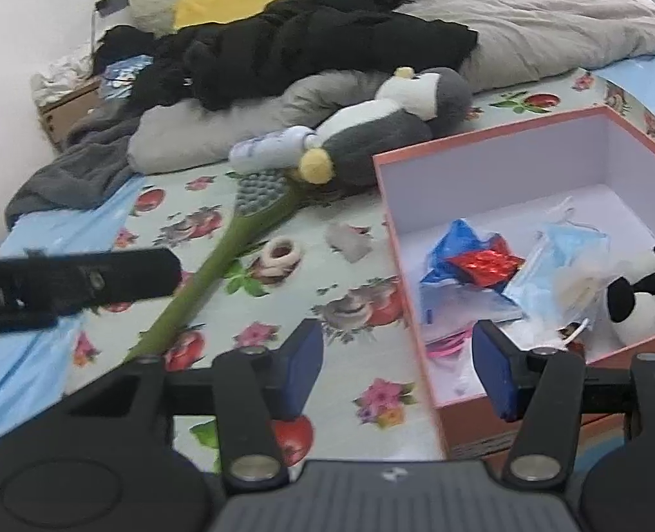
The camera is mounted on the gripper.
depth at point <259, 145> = 72.6cm
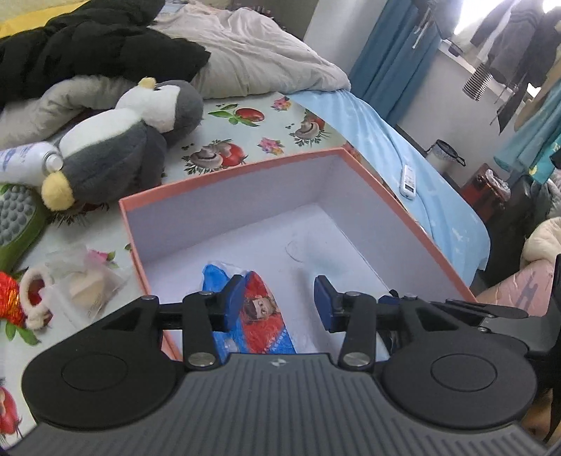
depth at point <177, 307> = 8.9cm
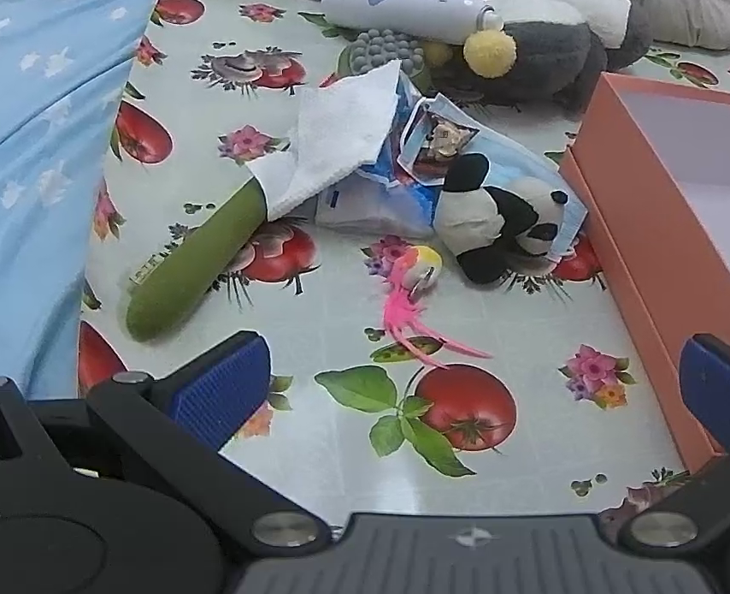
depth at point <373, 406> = 42.2cm
